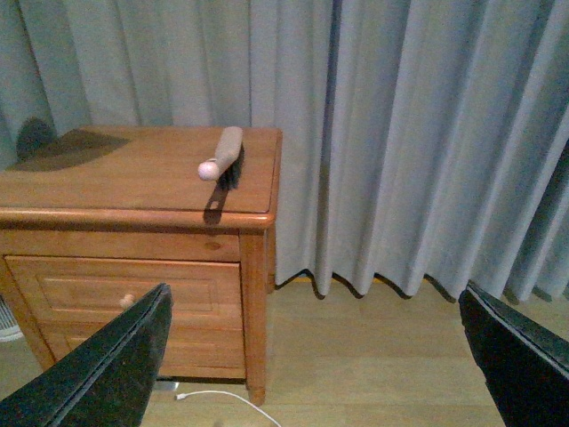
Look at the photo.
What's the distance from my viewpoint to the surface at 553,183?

~883 millimetres

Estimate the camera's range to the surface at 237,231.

~509 millimetres

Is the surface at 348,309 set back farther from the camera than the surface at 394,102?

yes

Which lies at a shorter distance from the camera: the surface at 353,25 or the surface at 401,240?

the surface at 353,25

